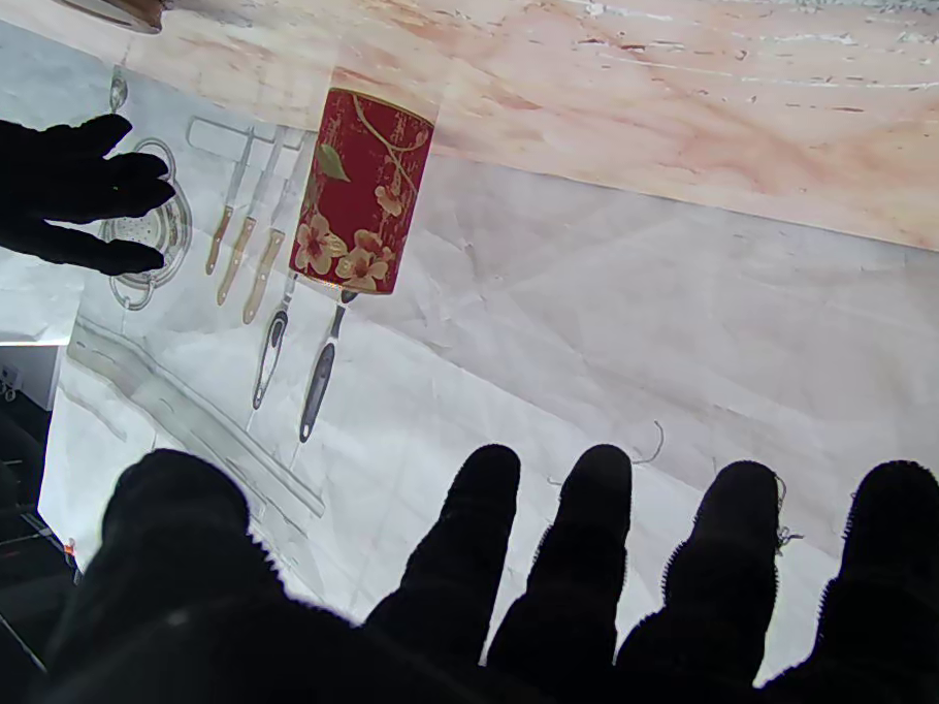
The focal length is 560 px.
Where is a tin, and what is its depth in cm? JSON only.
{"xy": [362, 190], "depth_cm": 49.2}
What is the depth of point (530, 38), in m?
0.265
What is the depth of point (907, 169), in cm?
28.6
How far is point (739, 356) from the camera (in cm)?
49.3
